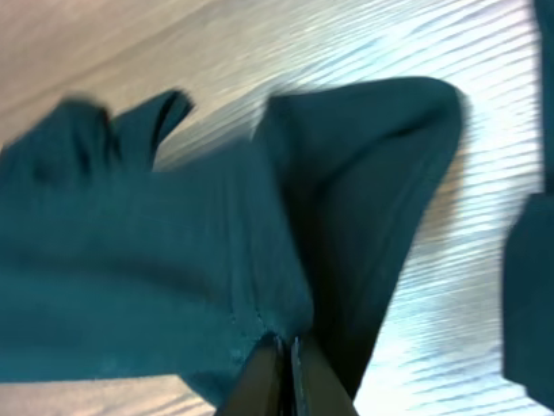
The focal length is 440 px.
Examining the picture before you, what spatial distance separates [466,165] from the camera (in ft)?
1.212

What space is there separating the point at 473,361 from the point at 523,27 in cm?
28.2

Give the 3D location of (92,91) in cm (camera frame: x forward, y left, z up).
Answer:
(50.1, 21.0, 13.3)

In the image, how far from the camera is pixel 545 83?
1.133 ft

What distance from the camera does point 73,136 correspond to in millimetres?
486

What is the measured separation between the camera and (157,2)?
0.471m

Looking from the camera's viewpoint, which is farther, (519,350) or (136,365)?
(136,365)

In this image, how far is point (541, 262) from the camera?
34.5 centimetres

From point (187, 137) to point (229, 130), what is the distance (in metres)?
0.049

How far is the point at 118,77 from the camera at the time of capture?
489mm

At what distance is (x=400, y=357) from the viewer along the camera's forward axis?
0.391 metres

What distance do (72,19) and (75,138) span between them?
0.147 m

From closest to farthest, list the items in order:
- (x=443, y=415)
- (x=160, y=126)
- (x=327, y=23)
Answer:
1. (x=443, y=415)
2. (x=327, y=23)
3. (x=160, y=126)

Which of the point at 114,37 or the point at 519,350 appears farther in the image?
the point at 114,37

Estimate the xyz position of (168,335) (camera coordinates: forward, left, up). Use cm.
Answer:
(41.7, 10.2, -11.9)

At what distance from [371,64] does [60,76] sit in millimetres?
364

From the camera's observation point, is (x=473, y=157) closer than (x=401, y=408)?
Yes

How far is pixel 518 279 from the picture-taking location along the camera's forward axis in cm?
35.2

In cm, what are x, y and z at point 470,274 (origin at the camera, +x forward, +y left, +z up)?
(37.0, -16.5, -5.6)

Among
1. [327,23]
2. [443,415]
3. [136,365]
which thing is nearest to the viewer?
[443,415]

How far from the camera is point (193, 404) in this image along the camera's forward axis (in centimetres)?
46.3

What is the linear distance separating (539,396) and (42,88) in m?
0.600

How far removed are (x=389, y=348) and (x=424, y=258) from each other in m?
0.088
